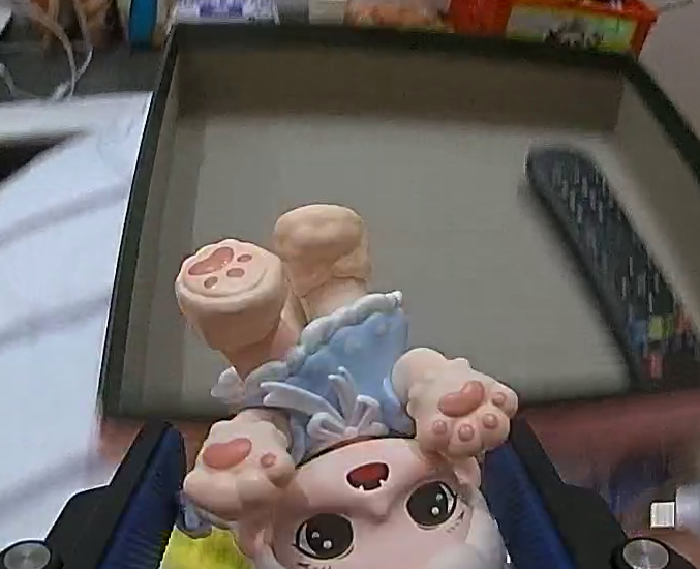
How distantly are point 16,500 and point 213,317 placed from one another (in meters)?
0.156

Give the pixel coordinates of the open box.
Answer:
[137, 248]

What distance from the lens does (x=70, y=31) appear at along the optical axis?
37.64 inches

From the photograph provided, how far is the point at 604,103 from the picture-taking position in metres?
0.389

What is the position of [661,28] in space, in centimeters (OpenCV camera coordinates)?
(73.0, -59.0, 127.2)

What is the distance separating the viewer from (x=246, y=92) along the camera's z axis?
35.3 cm

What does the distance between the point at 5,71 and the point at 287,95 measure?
0.804 meters

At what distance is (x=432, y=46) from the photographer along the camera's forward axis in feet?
1.169

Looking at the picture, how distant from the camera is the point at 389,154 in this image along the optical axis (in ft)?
1.139

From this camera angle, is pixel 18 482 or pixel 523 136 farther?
pixel 523 136

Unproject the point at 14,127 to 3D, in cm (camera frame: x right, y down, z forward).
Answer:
(-49.0, -22.8, 82.1)

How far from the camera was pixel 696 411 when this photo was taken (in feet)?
0.717

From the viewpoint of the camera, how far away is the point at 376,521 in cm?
9.7

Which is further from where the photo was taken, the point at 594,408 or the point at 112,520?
the point at 594,408

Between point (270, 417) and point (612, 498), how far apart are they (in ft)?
0.563

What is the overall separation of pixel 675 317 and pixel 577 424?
10.2 cm

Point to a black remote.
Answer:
[618,260]

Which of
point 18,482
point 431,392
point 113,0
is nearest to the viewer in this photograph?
point 431,392

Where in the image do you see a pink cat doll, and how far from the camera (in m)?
(344, 467), 0.099 m

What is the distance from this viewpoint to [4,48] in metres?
0.952
